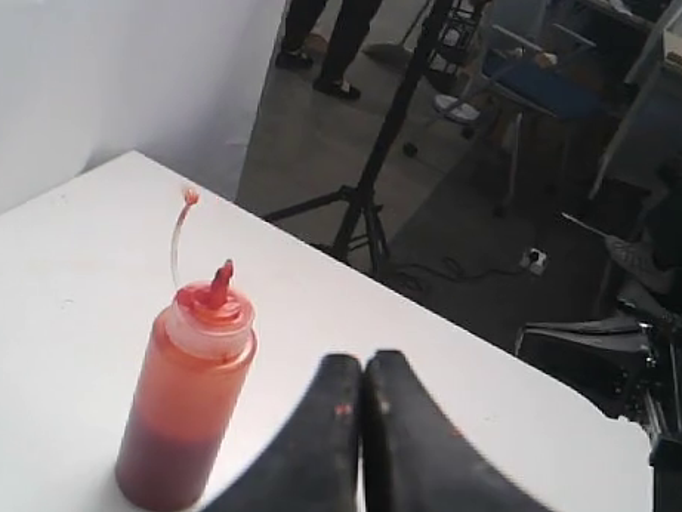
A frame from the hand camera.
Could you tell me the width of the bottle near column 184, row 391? about 6.4 centimetres
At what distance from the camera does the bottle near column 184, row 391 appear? about 46.8 centimetres
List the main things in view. Squeeze bottle, white table, black gripper fingers, tripod stand, chair, person's legs, cable
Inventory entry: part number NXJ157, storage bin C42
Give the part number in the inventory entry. NXJ157
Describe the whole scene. A white table holds a squeeze bottle partly filled with dark red liquid, its small cap sticking up on a thin strap. Black gripper fingers reach in from the bottom edge, and another dark mechanical device is at the right. Beyond the table are a grey floor with a black tripod stand, a chair, a cable and the lower legs of a person.
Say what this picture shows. A clear squeeze bottle with red liquid inside stands on a white table, with dark gripper fingers in the foreground.
